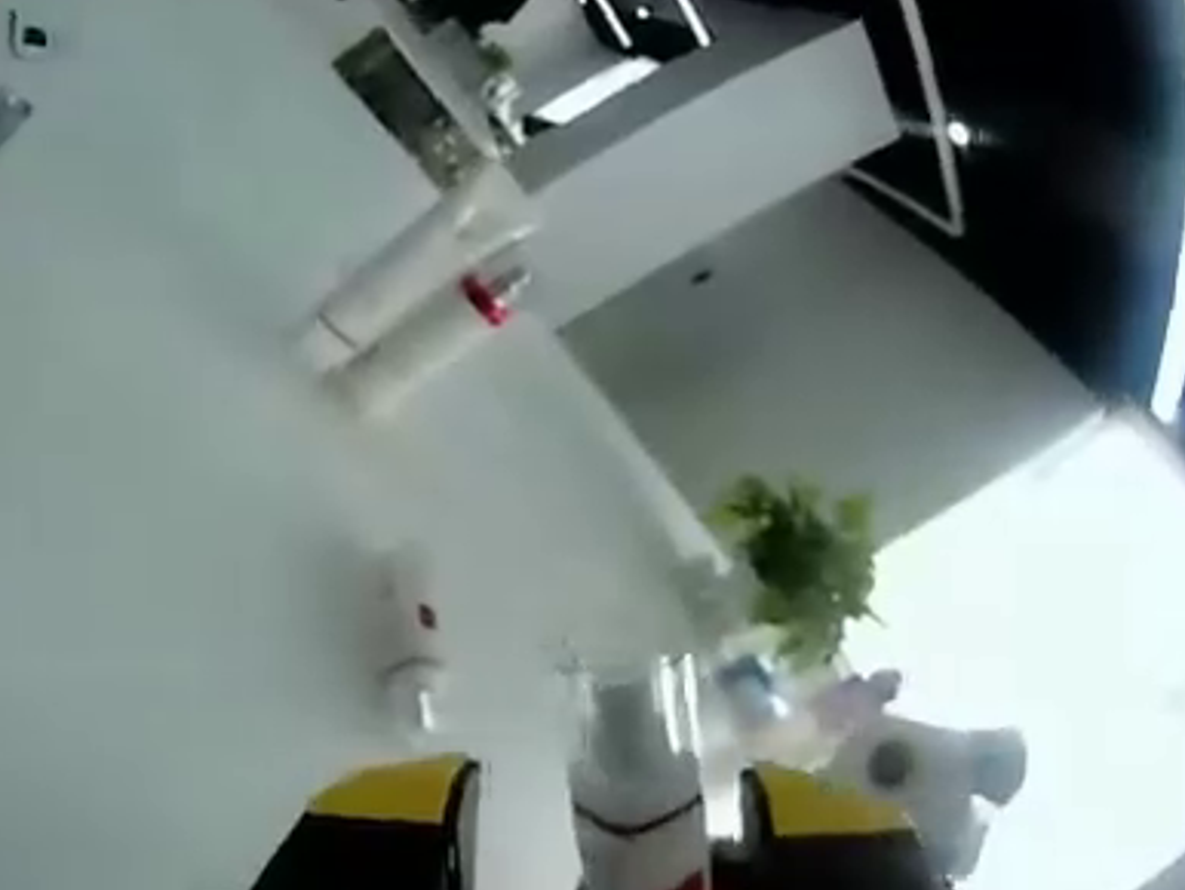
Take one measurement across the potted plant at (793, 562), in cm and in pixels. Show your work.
Physical size ≈ 35.0 cm
Opposite edges: (793, 480), (793, 667)
Apparent size = 667 − 480 = 187 px
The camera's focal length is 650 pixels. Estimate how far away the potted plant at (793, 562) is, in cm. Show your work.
Distance from the camera = focal length × physical size / apparent size = 650 × 35.0 / 187 = 121.7 cm
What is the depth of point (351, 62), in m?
2.439
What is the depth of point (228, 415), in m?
0.308
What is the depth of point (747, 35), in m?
2.567
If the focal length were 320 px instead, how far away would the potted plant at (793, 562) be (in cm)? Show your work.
Distance from the camera = focal length × physical size / apparent size = 320 × 35.0 / 187 = 59.9 cm
